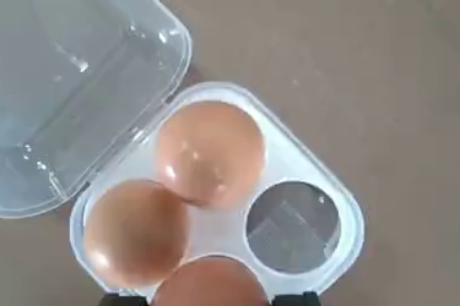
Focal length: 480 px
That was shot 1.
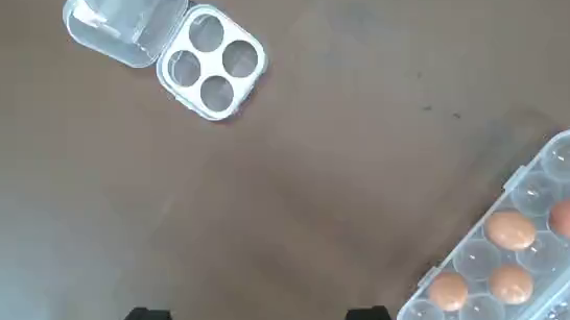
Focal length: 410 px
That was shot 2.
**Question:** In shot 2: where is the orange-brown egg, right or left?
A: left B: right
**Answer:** B

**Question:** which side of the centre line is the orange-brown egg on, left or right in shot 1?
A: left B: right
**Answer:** A

